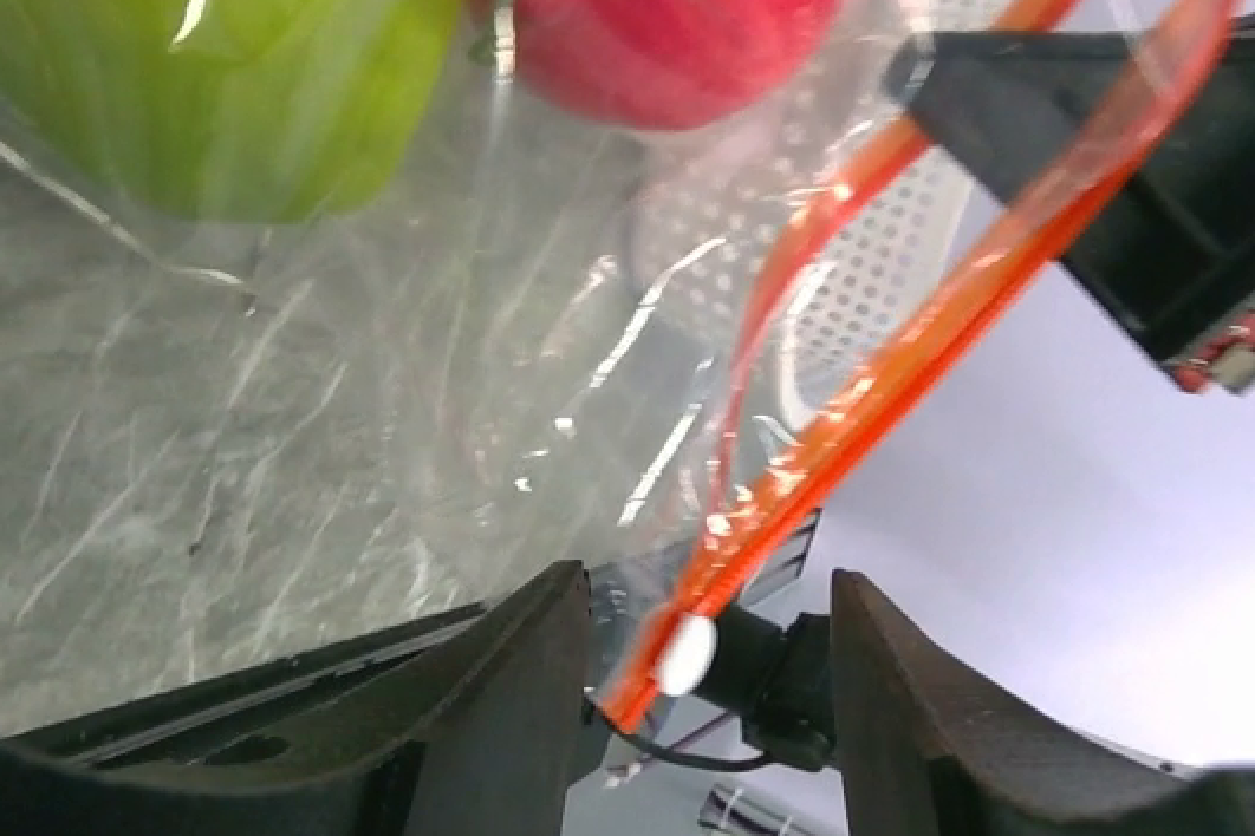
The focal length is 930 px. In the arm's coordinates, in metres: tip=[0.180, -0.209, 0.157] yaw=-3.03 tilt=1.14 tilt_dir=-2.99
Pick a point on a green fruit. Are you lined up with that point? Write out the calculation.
Green fruit: at (232, 62)
Going straight down, the gripper lands at: (81, 330)
Offset right in the picture: about -0.007 m (as if seen from straight overhead; perspective puts the point's pixel right of the landing spot)
Offset up in the picture: about 0.078 m
Picture right, in the arm's axes = (cos(yaw), sin(yaw)) = (cos(-3.03), sin(-3.03)) = (-0.994, -0.111)
Picture up, in the arm's axes = (-sin(yaw), cos(yaw)) = (0.111, -0.994)
Move = offset right * picture right + offset up * picture up = -0.007 * (-0.994, -0.111) + 0.078 * (0.111, -0.994) = (0.016, -0.077) m
New position = tip + move = (0.180, -0.209) + (0.016, -0.077) = (0.196, -0.286) m
Distance to move = sqrt(0.016^2 + (-0.077)^2) = 0.079 m
Lined up (within 0.02 m)? 0.079 >= 0.02, so no
